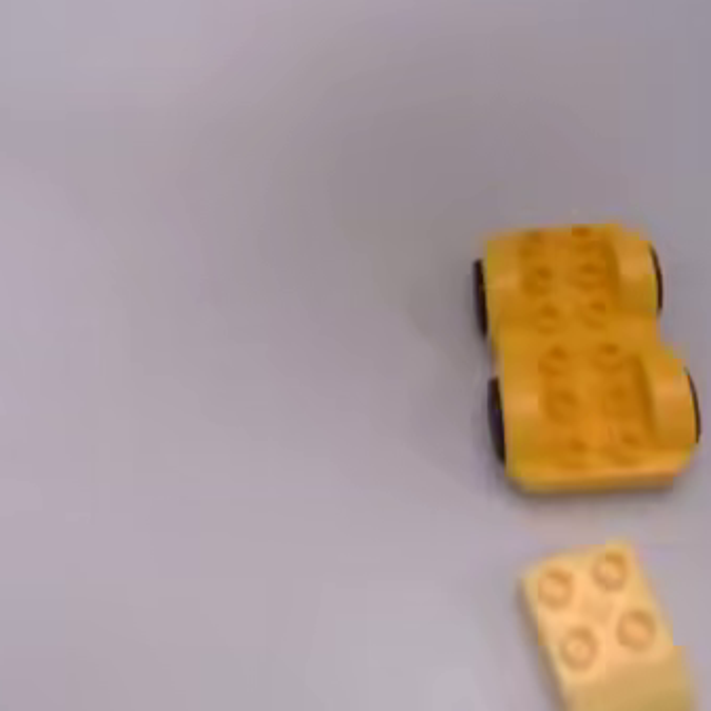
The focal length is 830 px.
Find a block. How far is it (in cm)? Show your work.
Pixel: (606, 650)
Edges: (542, 672), (666, 626)
Size in pixels = sqrt((666 - 542)^2 + (672 - 626)^2) = 132 px
Actual size: about 3.4 cm
Distance from the camera = focal length * actual size / size in pixels = 830 * 3.4 / 132 = 21.4 cm
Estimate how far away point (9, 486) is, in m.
0.285
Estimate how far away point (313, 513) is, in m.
0.265
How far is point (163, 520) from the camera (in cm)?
27.0
